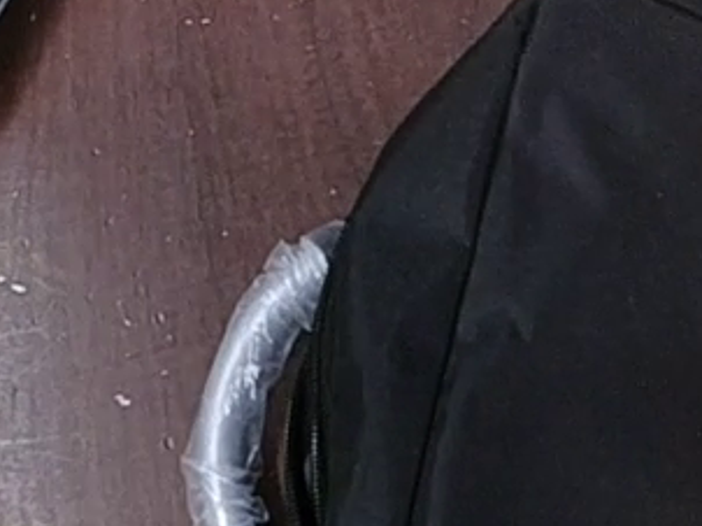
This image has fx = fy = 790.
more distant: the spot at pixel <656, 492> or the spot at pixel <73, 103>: spot at pixel <73, 103>
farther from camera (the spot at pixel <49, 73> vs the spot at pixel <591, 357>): spot at pixel <49, 73>
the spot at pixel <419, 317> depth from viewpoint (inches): 7.8
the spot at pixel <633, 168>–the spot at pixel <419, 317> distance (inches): 3.0
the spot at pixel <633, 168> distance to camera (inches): 8.4
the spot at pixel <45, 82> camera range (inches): 10.1
